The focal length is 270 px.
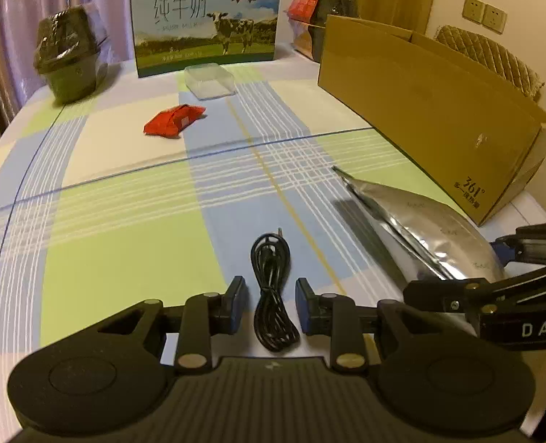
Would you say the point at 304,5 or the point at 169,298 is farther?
the point at 304,5

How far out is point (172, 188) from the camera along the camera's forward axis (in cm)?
23.0

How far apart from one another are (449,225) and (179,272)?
0.181 meters

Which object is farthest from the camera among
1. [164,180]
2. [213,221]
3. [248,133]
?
[248,133]

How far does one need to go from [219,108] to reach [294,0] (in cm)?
38.6

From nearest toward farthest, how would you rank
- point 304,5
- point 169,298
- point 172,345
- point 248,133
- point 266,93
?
point 172,345 < point 169,298 < point 248,133 < point 266,93 < point 304,5

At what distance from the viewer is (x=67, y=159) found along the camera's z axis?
248 millimetres

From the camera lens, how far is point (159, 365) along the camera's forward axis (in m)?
0.056

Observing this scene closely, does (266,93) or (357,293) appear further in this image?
(266,93)

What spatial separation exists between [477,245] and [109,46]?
634mm

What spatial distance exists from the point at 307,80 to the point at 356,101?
12.7 cm

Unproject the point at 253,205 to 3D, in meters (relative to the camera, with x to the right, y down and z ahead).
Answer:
(-0.016, -0.013, 0.223)

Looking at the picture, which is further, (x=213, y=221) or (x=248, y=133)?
(x=248, y=133)

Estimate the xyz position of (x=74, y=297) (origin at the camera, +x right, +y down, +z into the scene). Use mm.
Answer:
(-142, 55, 151)

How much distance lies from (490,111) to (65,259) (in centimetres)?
38.5

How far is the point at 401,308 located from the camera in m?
0.087

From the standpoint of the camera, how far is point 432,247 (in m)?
0.137

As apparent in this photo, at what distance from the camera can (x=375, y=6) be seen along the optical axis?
0.592 meters

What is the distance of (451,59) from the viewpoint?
0.332 m

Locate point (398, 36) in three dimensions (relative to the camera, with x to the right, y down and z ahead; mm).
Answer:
(230, -339, 372)

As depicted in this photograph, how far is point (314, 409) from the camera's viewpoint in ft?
0.149

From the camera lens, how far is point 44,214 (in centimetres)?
19.4
